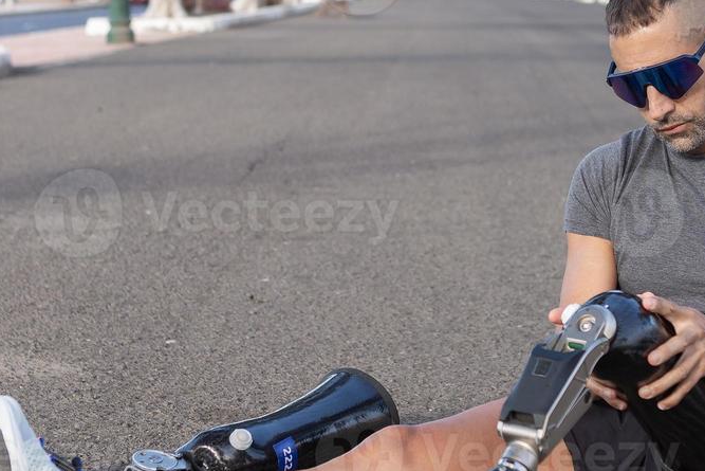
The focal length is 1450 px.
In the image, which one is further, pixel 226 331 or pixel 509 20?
pixel 509 20

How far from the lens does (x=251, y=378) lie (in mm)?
4548

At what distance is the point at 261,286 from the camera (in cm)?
594

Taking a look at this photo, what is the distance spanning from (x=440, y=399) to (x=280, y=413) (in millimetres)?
1035

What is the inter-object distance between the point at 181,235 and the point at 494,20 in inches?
1264

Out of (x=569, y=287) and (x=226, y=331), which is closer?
(x=569, y=287)

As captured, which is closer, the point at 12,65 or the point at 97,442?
the point at 97,442

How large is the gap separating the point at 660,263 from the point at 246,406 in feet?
5.13

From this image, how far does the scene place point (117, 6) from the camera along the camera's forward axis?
966 inches

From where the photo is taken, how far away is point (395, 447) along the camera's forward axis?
3030 mm

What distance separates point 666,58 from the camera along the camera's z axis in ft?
9.29

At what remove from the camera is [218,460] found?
326 centimetres

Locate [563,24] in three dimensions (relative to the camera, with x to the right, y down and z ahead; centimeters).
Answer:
(517, -515, 3537)

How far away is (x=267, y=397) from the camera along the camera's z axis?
4.35 metres

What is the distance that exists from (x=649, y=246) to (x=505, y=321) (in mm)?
2227

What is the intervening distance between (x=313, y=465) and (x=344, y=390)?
8.0 inches

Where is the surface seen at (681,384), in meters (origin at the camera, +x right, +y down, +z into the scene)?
(0.58, 0.27, 2.56)

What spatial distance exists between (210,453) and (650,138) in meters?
1.20

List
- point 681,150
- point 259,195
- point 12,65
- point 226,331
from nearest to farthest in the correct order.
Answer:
1. point 681,150
2. point 226,331
3. point 259,195
4. point 12,65

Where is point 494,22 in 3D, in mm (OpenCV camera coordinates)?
(3573, -5356, 36526)

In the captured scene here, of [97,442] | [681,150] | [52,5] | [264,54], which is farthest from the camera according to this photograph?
[52,5]

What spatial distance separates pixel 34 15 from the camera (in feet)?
153

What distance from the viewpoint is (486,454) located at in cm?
305
